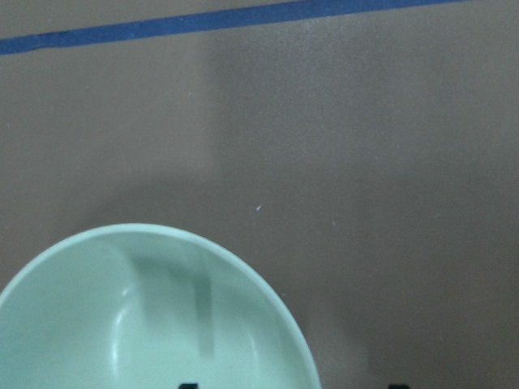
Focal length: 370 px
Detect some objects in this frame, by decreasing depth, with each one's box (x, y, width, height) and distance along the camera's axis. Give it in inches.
- blue tape strip: [0, 0, 465, 55], 7.5 in
- light green bowl: [0, 224, 320, 165], 7.2 in

